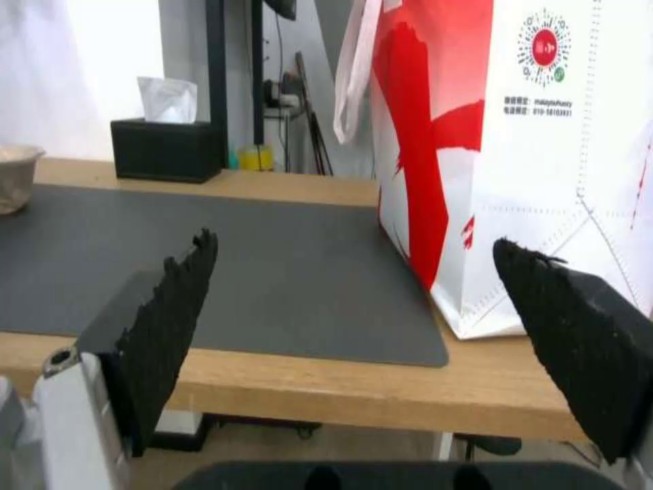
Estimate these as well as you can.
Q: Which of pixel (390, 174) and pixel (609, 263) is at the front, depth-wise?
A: Pixel (609, 263), it seems.
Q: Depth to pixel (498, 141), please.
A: Its depth is about 257mm.
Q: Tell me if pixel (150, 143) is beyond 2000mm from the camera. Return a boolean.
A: false
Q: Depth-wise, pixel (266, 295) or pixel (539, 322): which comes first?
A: Pretty sure it's pixel (539, 322).
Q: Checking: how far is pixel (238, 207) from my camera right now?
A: It's 607mm away.
